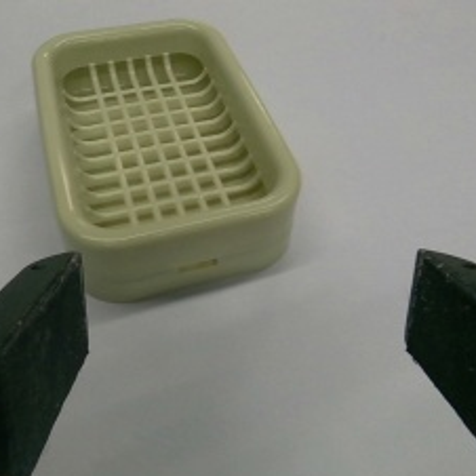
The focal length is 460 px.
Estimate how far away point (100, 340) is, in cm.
15.8
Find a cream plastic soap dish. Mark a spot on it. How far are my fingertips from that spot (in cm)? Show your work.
Where the fingertips would meet: pixel (239, 283), depth ≈ 11.4 cm
Cream plastic soap dish: pixel (173, 169), depth ≈ 18.4 cm
Forward = object depth − fingertip depth = 18.4 − 11.4 = 7.0 cm
Right of the fingertips ≈ -2.0 cm
Down from the fingertips ≈ -4.1 cm
Straight-line distance = √(forward² + right² + down²) = √(7.0² + (-2.0)² + (-4.1)²) = 8.4 cm
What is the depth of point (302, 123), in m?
0.225
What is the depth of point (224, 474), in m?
0.135
